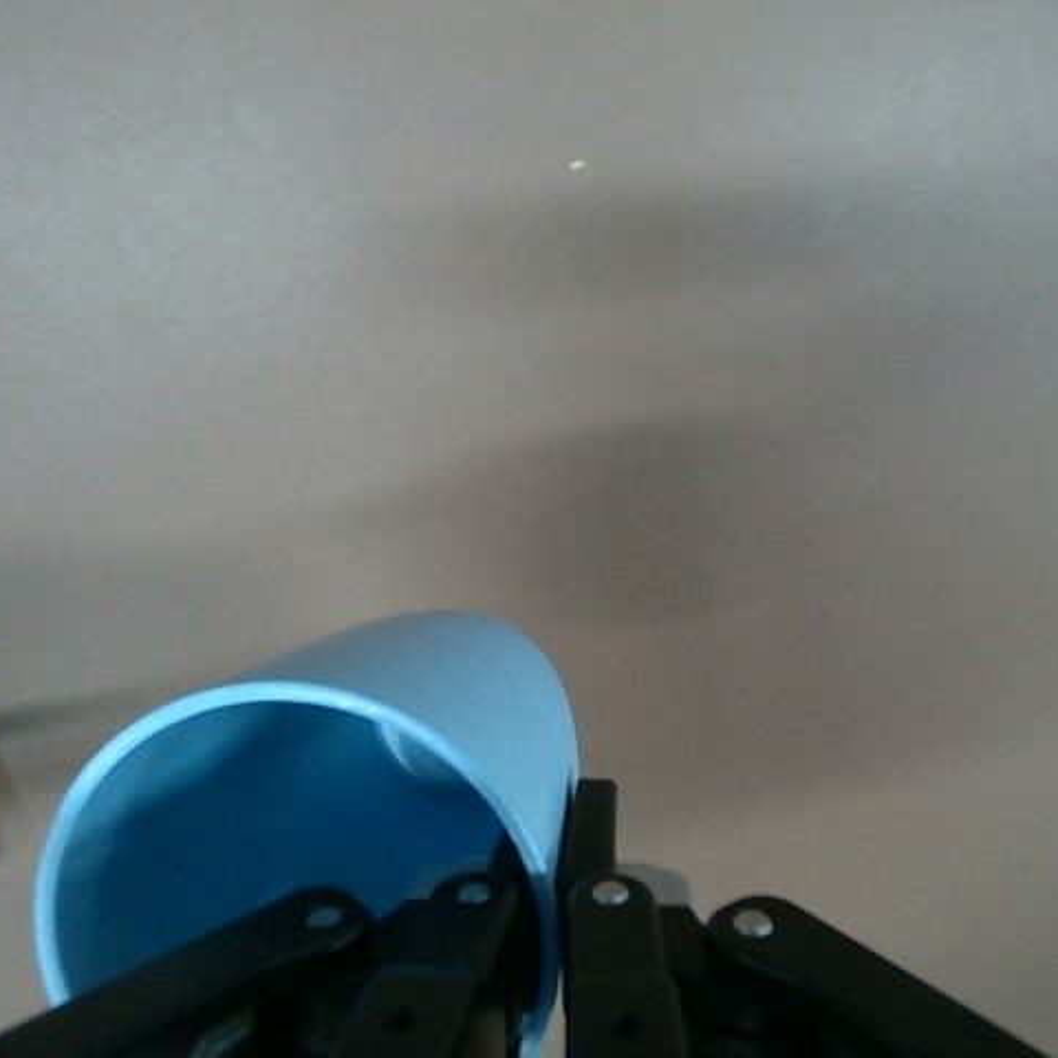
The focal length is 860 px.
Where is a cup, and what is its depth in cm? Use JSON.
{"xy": [327, 818], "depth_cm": 18.4}
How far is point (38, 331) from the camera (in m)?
0.275
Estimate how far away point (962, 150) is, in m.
0.318
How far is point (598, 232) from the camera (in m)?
0.301
